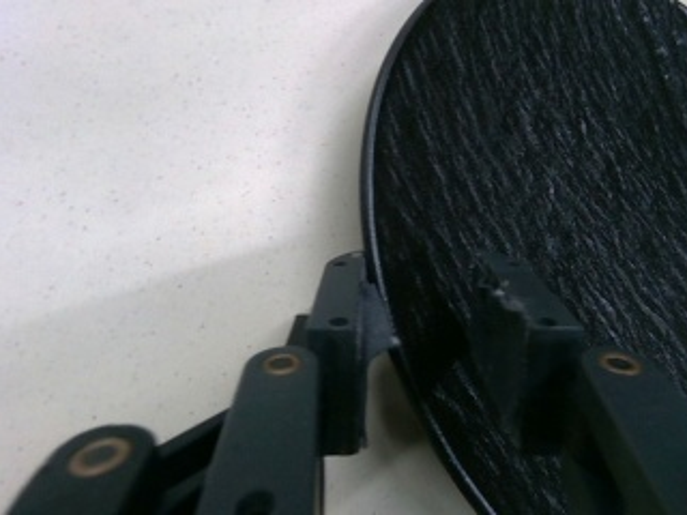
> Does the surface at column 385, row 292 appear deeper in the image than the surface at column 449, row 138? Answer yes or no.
no
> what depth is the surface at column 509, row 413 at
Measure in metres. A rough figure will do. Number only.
0.08
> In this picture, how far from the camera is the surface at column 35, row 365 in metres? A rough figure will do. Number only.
0.10
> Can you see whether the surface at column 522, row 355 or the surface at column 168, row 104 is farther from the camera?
surface at column 168, row 104
